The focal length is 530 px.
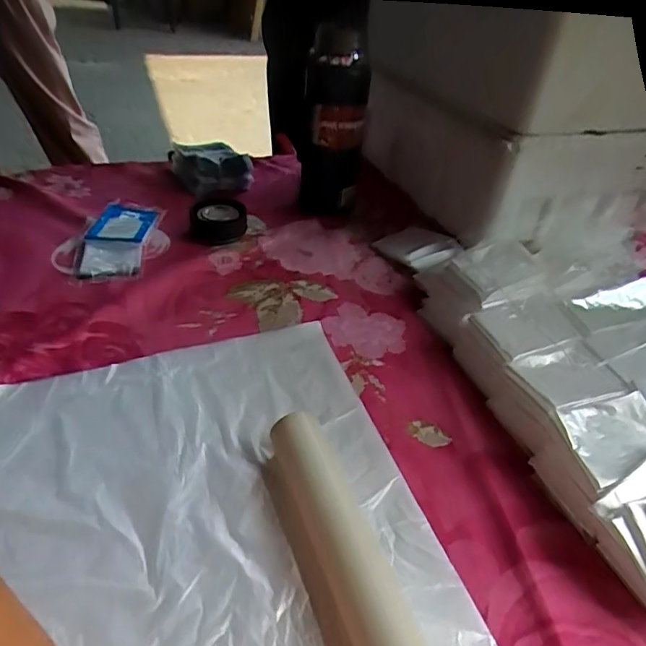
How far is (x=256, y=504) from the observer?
15.11 inches

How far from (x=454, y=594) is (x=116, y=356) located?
0.338 meters

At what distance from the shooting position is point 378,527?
14.55 inches

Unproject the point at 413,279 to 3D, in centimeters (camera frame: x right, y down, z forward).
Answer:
(10.0, -4.8, 58.9)

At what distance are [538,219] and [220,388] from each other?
1.310 feet

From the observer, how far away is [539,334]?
474mm

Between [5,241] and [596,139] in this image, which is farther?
[5,241]

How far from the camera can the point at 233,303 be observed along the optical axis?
1.800 ft

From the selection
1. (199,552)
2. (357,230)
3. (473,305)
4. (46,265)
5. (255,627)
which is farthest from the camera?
(357,230)

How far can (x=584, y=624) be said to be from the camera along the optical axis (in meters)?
0.338

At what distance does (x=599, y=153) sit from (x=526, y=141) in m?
0.101

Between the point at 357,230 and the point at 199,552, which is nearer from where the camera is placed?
the point at 199,552

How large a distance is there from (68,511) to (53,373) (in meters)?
0.138

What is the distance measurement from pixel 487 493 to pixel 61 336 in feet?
1.289

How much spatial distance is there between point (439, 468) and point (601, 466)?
115 mm

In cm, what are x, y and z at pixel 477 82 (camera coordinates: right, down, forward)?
(20.7, -32.3, 71.6)

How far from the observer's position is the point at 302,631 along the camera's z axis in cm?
32.0

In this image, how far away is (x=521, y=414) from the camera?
1.418 feet

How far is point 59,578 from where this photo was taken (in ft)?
1.080

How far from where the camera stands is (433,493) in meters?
0.404

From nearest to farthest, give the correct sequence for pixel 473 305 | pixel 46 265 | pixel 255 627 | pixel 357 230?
pixel 255 627
pixel 473 305
pixel 46 265
pixel 357 230

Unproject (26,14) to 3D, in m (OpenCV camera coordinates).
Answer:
(-0.611, -0.637, 1.100)

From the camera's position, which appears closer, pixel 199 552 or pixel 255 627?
pixel 255 627
